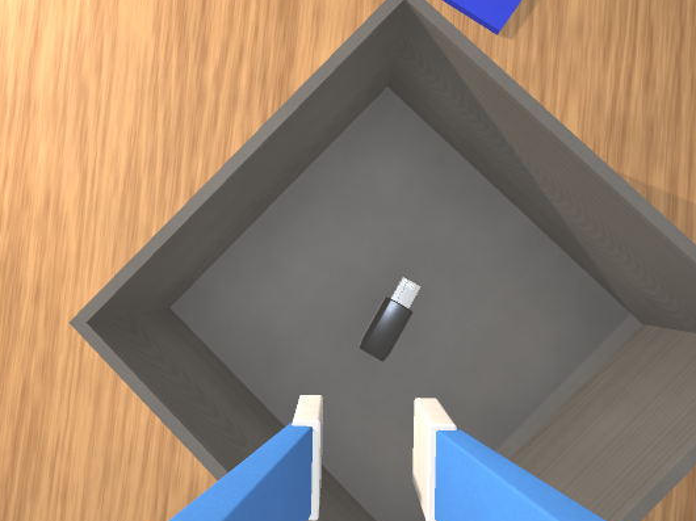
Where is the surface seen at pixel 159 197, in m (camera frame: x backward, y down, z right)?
(-0.258, -0.041, -0.122)

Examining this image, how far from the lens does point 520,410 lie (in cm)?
25.0

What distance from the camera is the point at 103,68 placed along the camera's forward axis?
262 mm

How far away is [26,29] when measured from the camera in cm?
26.3

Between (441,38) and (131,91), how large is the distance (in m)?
0.201

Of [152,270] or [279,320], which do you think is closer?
[152,270]

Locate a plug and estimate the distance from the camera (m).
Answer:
[389, 320], 0.237 m

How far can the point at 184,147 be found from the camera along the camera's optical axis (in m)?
0.260

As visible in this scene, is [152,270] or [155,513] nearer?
[152,270]

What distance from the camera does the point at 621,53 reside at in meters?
0.261

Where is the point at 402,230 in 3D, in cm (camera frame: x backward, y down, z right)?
(-25.4, -1.9, 3.3)

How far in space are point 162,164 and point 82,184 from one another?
55mm

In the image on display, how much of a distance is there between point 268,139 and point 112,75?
0.538ft

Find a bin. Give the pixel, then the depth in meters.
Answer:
(502, 303), 0.252 meters

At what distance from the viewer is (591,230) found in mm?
211

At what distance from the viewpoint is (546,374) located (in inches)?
9.86

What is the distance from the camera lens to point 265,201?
24.1cm

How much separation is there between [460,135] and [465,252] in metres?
0.069
